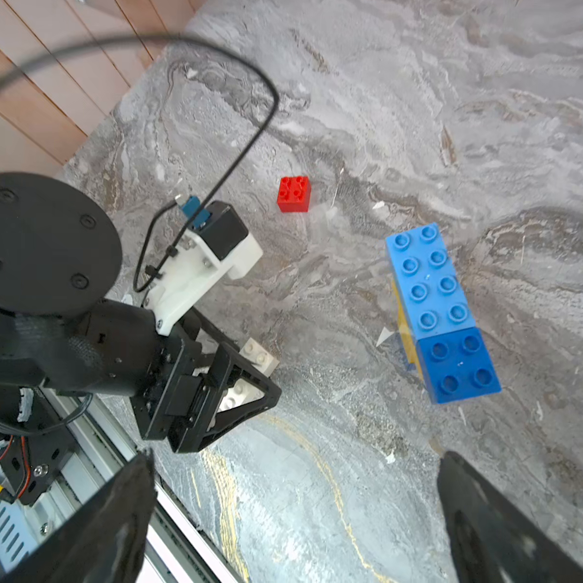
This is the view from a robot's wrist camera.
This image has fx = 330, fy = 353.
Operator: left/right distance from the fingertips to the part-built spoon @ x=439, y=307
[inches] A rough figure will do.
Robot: 3 in right
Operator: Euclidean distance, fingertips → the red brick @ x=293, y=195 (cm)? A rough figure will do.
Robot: 30 cm
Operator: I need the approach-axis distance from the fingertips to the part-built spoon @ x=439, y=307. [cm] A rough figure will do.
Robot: 10 cm
